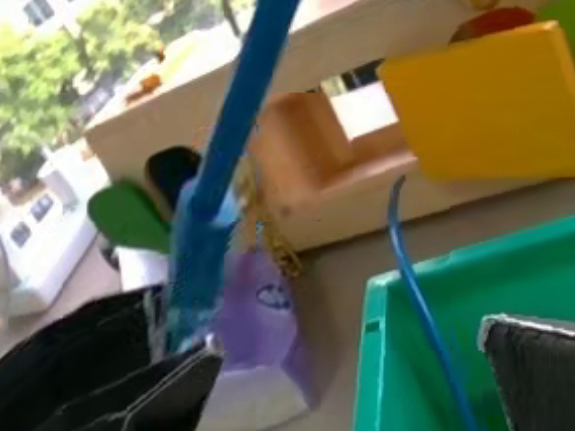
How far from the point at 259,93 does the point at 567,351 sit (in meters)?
0.05

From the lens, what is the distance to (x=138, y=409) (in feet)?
0.43

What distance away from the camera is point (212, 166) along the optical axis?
0.398ft

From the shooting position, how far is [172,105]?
1.683 ft

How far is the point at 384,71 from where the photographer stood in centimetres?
44.2

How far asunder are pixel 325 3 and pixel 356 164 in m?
0.14

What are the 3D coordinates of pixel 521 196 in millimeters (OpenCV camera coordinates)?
(132, -9, 481)

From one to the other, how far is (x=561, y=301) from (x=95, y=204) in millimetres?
331

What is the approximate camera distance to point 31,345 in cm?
15.0

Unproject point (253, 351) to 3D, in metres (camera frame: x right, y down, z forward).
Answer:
(-0.019, 0.074, 0.430)

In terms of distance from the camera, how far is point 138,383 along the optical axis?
137 mm

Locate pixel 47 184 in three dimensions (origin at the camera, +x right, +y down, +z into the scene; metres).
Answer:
(-0.238, -0.031, 0.777)

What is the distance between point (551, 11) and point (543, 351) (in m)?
0.36

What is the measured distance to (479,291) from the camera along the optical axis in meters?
0.34

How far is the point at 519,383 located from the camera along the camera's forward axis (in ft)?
0.33

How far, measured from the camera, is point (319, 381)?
43.7 centimetres

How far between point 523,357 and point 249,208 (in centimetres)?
42.5

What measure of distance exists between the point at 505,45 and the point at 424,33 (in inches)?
2.14
